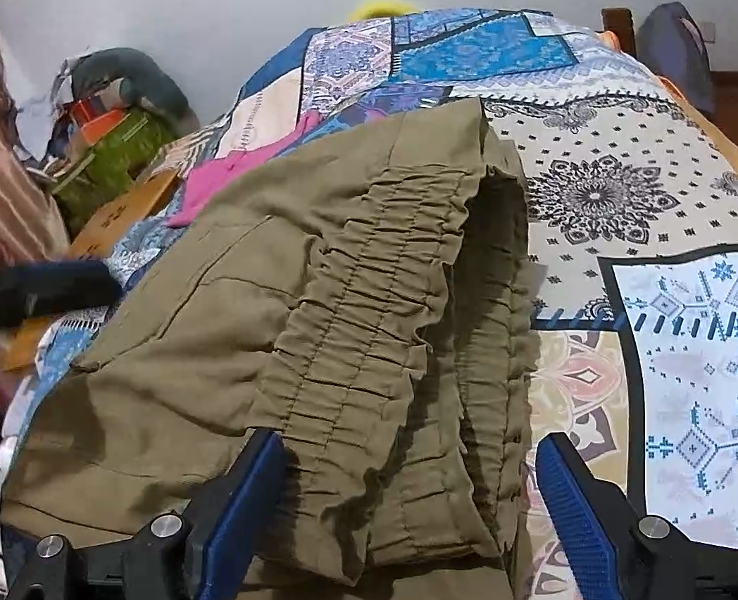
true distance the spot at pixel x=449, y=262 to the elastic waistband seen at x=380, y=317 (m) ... 0.03
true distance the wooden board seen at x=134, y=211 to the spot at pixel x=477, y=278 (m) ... 0.88
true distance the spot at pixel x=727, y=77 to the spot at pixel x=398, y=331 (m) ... 2.00
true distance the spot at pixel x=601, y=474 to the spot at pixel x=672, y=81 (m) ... 1.49
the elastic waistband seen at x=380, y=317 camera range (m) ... 0.14
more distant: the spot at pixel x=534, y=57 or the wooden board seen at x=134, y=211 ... wooden board seen at x=134, y=211
